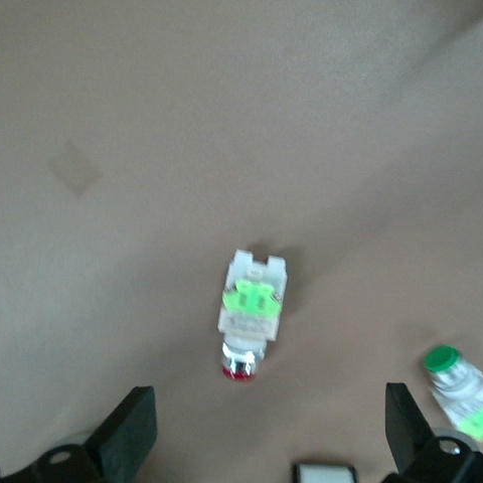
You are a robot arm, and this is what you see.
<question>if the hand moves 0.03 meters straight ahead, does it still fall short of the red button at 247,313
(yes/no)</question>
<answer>Yes.</answer>
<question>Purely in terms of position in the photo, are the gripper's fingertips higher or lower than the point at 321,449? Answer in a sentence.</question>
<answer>In the photo, the gripper's fingertips appear higher than the point at 321,449.</answer>
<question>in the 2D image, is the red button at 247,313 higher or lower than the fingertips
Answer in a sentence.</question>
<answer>In the 2D image, the red button at 247,313 appears higher than the fingertips.</answer>
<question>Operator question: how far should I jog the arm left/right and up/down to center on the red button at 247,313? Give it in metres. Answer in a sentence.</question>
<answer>Aiming the tool tip at the red button at 247,313 without moving forward requires 0.022 meters to the left and 0.012 meters up.</answer>
